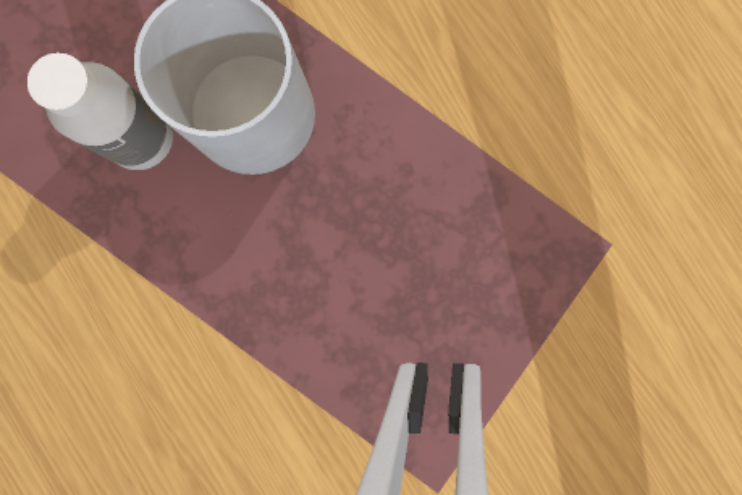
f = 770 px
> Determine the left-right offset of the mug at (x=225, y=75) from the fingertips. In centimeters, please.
About 16.7 cm left, I think.
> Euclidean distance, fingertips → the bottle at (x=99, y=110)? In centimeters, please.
approx 33.0 cm
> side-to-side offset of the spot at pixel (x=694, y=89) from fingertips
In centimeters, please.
My estimate is 15.5 cm right.
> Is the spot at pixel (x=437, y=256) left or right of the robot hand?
Hmm, left.
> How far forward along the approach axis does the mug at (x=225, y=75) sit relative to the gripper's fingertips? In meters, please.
0.375 m.
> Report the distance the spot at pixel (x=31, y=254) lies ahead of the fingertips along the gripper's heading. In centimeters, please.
Approximately 31.4 cm.
